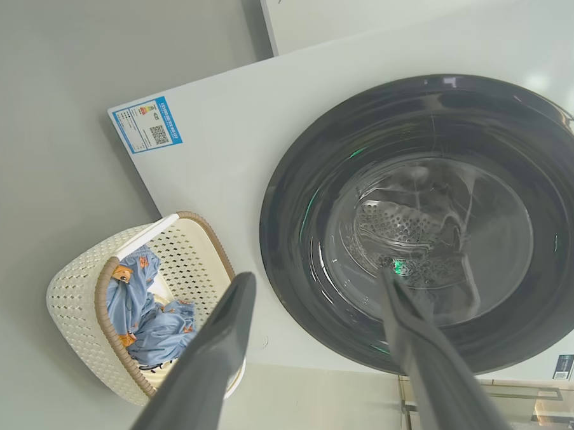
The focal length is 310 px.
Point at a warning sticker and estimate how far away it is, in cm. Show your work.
Pixel: (145, 124)
Opposite edges: (139, 103), (154, 148)
Size in pixels = sqrt((154 - 139)^2 + (148 - 103)^2) = 47 px
Real size ≈ 6.8 cm
Depth = focal length * real size / size in pixels = 310 * 6.8 / 47 = 44.9 cm
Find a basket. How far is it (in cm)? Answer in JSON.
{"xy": [196, 274], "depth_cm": 58.4}
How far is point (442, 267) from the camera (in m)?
0.543
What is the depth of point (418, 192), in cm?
49.8
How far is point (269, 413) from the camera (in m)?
0.949
